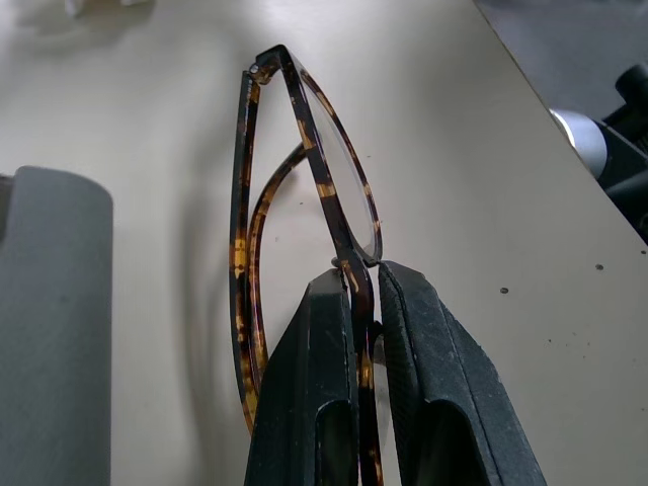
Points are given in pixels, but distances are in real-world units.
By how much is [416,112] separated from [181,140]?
9.5 centimetres

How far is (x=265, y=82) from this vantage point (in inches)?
5.12

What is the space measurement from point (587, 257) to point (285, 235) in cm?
10.8

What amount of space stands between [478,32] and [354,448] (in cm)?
20.7

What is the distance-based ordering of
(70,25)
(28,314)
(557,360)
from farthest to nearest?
1. (70,25)
2. (557,360)
3. (28,314)

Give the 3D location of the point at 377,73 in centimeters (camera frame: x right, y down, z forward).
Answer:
(2.3, -7.6, 17.5)

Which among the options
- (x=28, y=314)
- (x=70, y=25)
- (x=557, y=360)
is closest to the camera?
(x=28, y=314)

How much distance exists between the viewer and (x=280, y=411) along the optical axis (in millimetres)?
61

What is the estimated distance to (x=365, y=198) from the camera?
0.457 feet

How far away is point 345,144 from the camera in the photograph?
0.150m

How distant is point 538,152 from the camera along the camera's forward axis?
6.43 inches

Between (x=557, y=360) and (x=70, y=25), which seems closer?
(x=557, y=360)

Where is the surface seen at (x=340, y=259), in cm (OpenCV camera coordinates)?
(0.3, 0.3, 9.2)

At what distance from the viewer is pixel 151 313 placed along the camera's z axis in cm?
11.8

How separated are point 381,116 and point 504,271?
77mm

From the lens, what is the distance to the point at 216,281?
124mm

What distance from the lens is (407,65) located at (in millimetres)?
180

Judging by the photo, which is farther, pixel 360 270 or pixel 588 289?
pixel 588 289

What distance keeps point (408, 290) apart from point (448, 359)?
18mm

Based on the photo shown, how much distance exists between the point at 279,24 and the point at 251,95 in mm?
69

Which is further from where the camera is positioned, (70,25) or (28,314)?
(70,25)

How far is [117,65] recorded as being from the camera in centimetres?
16.4

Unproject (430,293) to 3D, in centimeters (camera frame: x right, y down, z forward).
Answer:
(2.1, 1.0, 7.9)
